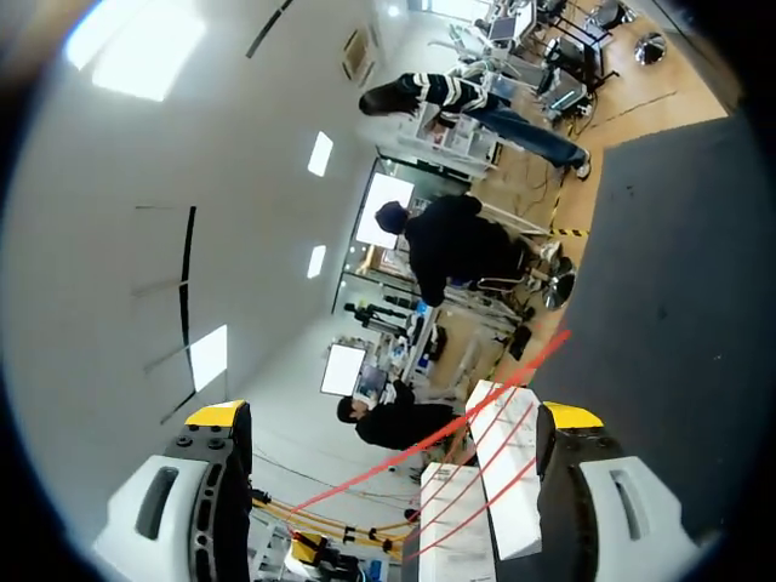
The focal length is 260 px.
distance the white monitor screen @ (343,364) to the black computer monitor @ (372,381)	36.0 cm
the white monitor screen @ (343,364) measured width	33.7 cm
